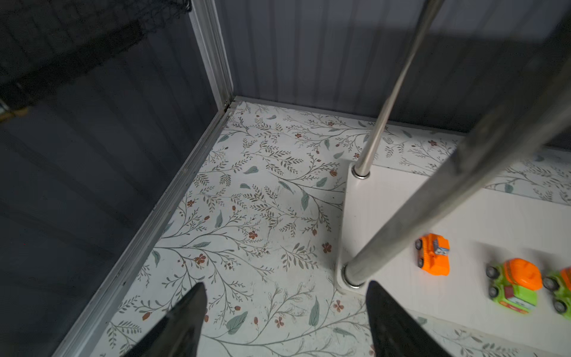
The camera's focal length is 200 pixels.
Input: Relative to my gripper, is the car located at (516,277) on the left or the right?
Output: Going by the photo, right.
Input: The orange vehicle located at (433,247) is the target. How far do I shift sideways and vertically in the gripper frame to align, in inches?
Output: Move 7.2 inches right and 3.7 inches down.
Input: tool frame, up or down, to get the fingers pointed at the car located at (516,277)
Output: It's down in the gripper's frame.
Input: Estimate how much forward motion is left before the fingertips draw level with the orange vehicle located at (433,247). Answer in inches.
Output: 4.8 inches forward.
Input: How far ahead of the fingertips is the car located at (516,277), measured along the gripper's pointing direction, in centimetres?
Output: Approx. 8.7 centimetres.
